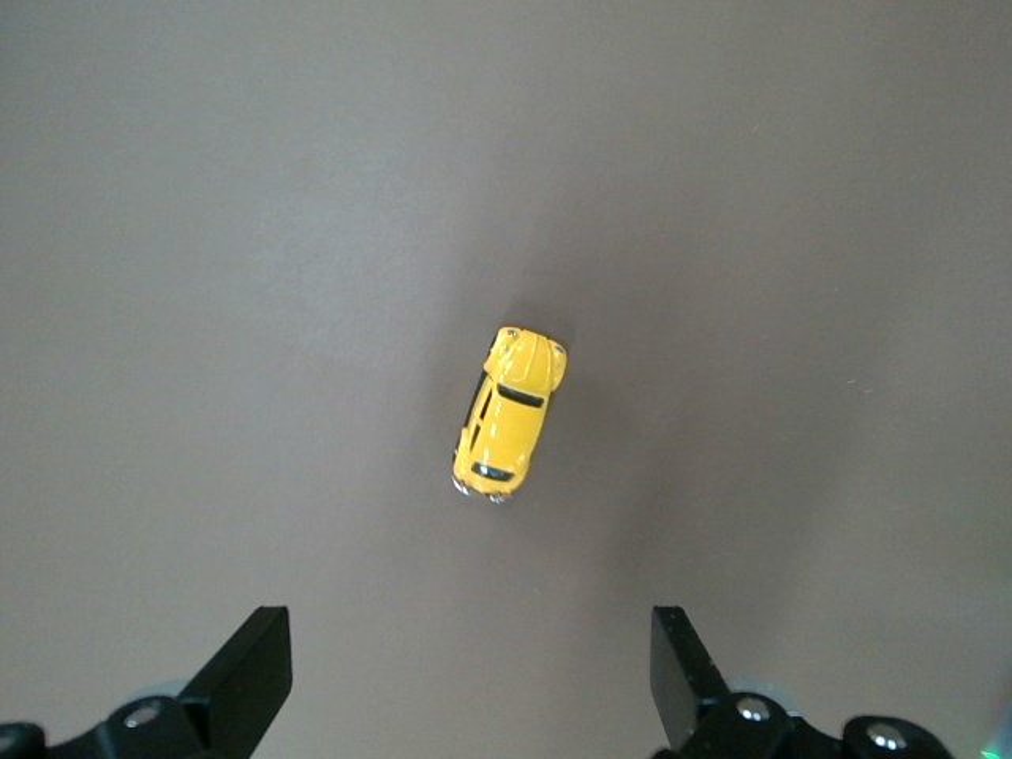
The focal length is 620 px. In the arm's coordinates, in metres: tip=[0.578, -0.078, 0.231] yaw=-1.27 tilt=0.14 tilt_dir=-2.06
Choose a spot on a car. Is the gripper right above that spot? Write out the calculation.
Car: pixel (506, 415)
Spot straight below the gripper: (457, 413)
Gap right in the picture ≈ 0.029 m
Gap up in the picture ≈ 0.006 m
Picture right, in the arm's axes = (cos(yaw), sin(yaw)) = (cos(-1.27), sin(-1.27)) = (0.296, -0.955)
Picture up, in the arm's axes = (-sin(yaw), cos(yaw)) = (0.955, 0.296)
Move = gap right × picture right + gap up × picture up = 0.029 × (0.296, -0.955) + 0.006 × (0.955, 0.296) = (0.014, -0.026) m
Target = tip + move = (0.578, -0.078) + (0.014, -0.026) = (0.592, -0.104) m
Length of the move = √(0.014² + (-0.026)²) = 0.030 m
Lined up (within 0.02 m)? 0.030 ≥ 0.02, so no
